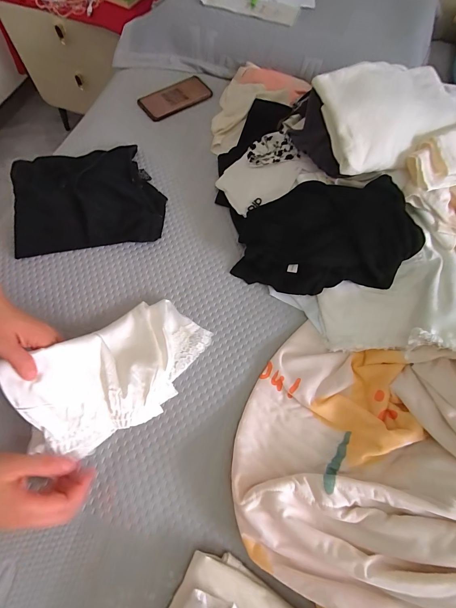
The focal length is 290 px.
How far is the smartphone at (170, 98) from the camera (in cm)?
68.4
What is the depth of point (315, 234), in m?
0.395
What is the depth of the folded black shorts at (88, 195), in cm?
55.3
